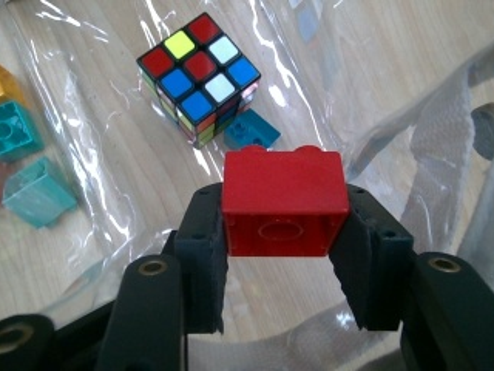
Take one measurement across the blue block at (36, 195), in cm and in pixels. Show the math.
Actual size: about 4.3 cm
Opposite edges: (20, 170), (53, 222)
Size in pixels = sqrt((53 - 20)^2 + (222 - 170)^2) = 62 px
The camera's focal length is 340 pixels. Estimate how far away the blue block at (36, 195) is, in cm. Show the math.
Distance from the camera = focal length * actual size / size in pixels = 340 * 4.3 / 62 = 23.6 cm
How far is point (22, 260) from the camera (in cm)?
23.4
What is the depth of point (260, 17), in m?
0.278
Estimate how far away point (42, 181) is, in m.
0.214
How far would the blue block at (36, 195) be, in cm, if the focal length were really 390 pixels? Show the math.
Distance from the camera = focal length * actual size / size in pixels = 390 * 4.3 / 62 = 27.0 cm
